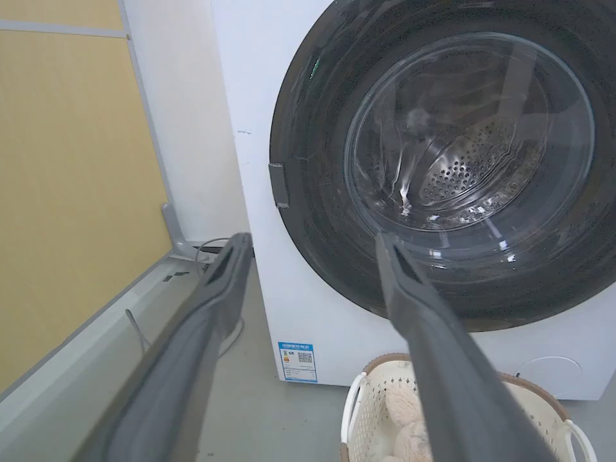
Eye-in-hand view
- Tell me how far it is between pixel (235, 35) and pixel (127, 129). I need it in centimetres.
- around 70.5 centimetres
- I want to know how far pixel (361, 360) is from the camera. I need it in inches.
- around 22.8 inches
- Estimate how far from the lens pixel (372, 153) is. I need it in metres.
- around 0.440 metres
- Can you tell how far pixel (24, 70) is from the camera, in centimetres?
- around 64.4 centimetres
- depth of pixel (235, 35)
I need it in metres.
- around 0.374 metres
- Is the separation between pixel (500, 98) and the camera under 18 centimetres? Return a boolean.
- false
